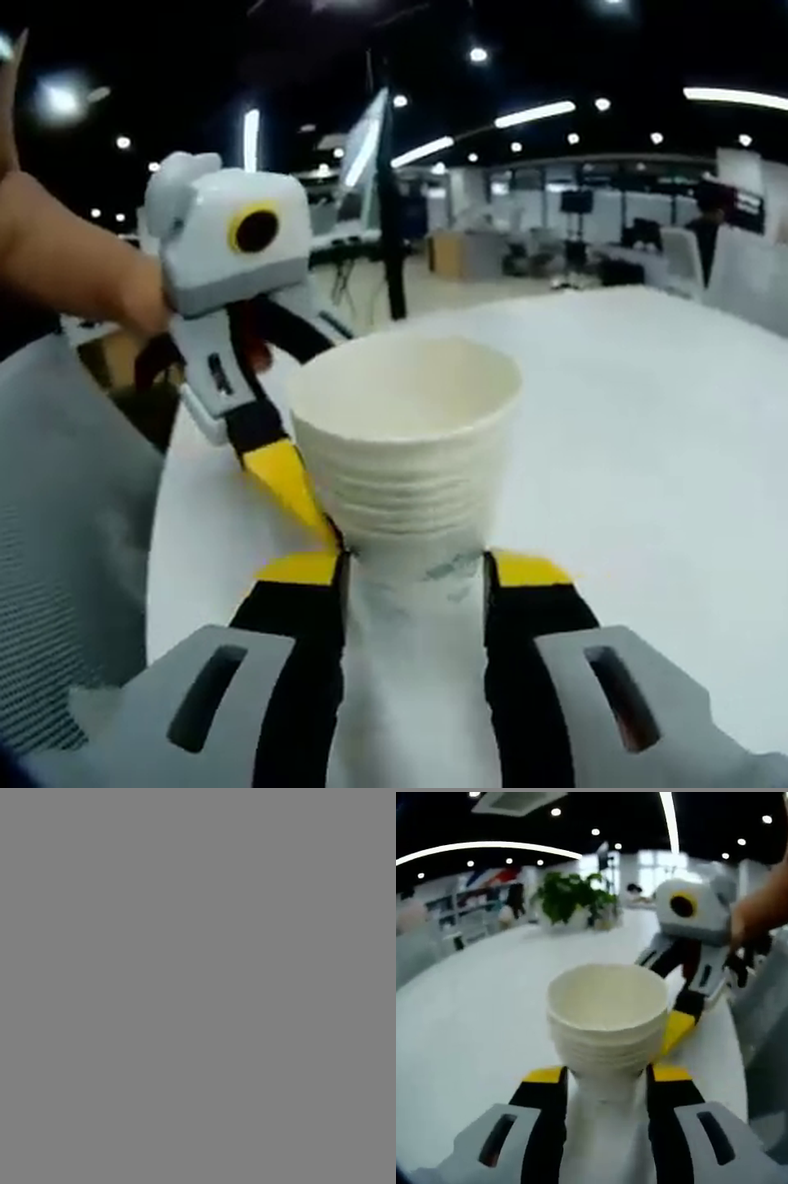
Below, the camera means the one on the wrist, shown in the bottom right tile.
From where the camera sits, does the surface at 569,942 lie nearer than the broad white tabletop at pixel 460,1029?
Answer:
No
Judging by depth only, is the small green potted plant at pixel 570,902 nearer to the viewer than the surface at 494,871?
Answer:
Yes
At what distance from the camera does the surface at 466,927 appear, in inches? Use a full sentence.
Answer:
Relative to the camera, the surface at 466,927 sits at a depth of 84.6 in.
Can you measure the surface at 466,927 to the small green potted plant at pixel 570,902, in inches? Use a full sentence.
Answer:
The small green potted plant at pixel 570,902 lies at a distance from the surface at 466,927 of about 99.2 in.
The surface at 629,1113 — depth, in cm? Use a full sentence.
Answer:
The surface at 629,1113 is at a depth of 12.8 cm.
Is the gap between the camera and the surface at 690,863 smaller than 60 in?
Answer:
No
